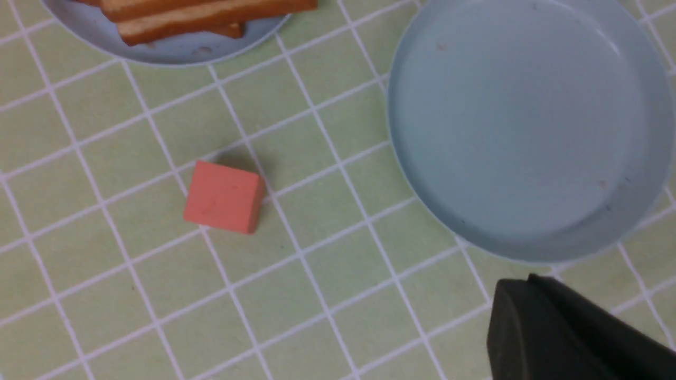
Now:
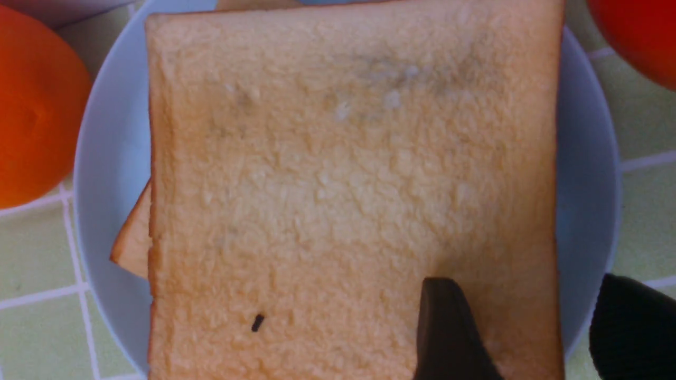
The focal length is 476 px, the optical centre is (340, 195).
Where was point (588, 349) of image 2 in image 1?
on the gripper
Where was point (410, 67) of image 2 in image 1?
out of view
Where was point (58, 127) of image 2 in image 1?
out of view
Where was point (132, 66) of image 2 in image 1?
out of view
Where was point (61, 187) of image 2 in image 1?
out of view
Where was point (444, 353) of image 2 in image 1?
on the gripper
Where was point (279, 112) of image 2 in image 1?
out of view
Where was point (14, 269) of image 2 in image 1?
out of view
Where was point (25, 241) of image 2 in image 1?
out of view
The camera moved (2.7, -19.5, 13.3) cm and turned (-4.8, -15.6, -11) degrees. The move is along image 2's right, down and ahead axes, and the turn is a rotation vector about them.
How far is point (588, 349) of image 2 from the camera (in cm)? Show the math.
Match in image 1: it moves with the camera, so can't triangulate
Depth ≈ 11.5 cm
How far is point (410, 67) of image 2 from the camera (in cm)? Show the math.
Match in image 1: out of view, so can't triangulate
Depth ≈ 12.5 cm
